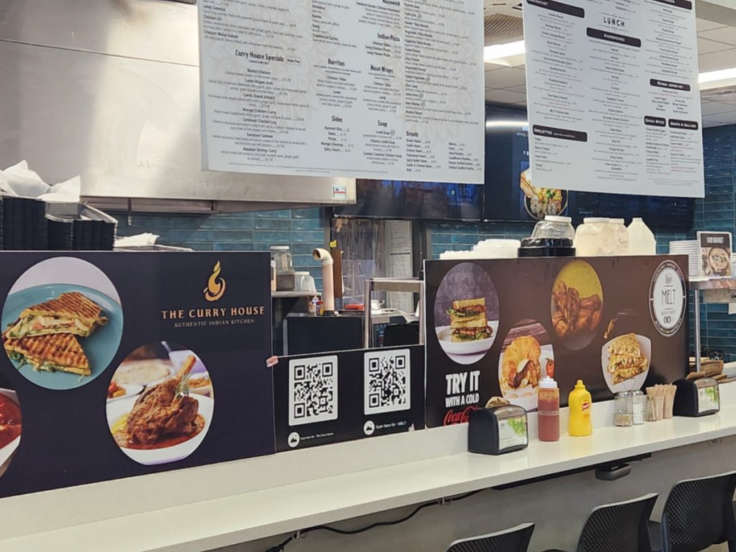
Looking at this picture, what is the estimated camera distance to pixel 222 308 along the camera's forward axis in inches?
120

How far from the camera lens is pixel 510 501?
12.3 feet

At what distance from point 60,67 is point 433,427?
8.17ft

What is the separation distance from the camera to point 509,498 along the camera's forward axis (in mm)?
3756

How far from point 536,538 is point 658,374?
976mm

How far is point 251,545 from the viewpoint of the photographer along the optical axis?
9.99ft

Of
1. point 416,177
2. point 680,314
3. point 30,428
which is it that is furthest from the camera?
point 680,314

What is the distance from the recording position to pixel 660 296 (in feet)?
14.8

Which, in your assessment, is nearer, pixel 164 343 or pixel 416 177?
pixel 164 343

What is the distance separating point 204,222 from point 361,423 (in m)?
2.83

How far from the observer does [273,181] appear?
572 cm

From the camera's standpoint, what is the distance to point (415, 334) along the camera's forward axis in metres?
3.94

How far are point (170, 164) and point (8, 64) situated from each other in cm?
86

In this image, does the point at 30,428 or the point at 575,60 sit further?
the point at 575,60

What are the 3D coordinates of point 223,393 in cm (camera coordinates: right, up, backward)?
(-37, -30, -306)

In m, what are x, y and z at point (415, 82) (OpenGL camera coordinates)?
(0.14, 0.57, -3.47)

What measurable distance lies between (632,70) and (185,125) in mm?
2273

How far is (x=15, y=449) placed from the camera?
2.67 metres

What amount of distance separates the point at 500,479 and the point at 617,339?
1242 millimetres

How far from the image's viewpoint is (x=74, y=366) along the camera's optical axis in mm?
2780

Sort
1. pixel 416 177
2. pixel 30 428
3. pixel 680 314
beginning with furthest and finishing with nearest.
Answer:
pixel 680 314
pixel 416 177
pixel 30 428

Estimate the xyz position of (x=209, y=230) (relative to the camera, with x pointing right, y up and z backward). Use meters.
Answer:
(-0.81, 0.23, -6.07)
